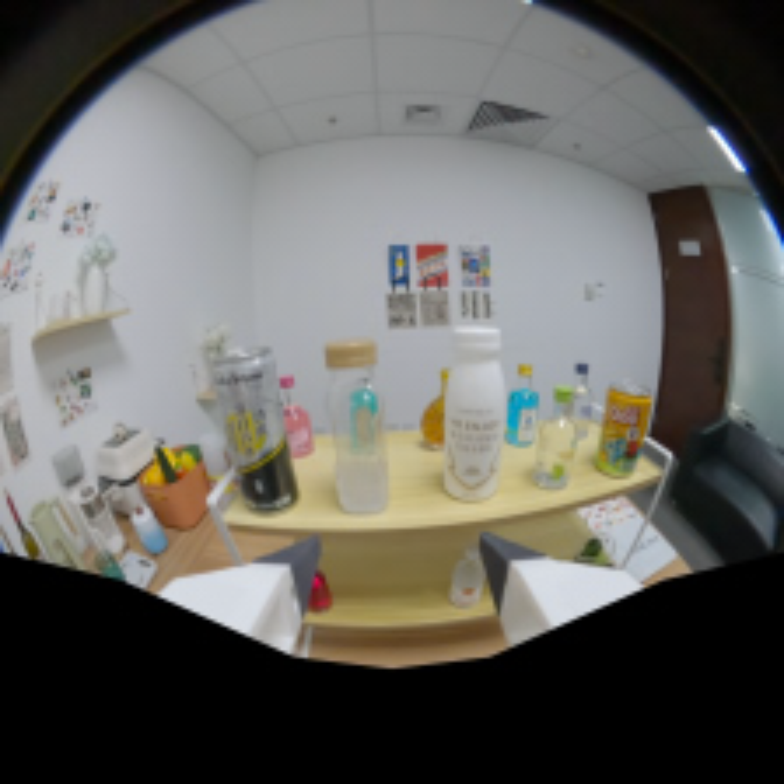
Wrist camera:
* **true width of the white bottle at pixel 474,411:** 0.045 m
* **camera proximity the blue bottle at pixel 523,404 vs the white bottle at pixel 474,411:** The white bottle
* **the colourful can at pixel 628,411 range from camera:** 0.230 m
